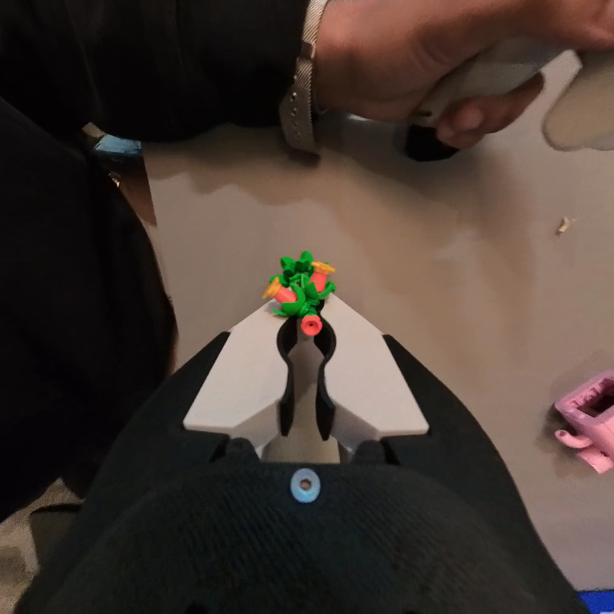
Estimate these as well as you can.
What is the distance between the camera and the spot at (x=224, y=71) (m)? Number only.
0.157
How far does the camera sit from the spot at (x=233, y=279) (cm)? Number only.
22.6
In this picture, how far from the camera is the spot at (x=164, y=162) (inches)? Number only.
8.8
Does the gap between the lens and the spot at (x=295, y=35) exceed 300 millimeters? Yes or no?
No.
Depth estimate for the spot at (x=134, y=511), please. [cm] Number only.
4.7
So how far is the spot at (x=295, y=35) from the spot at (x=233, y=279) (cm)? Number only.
16.1
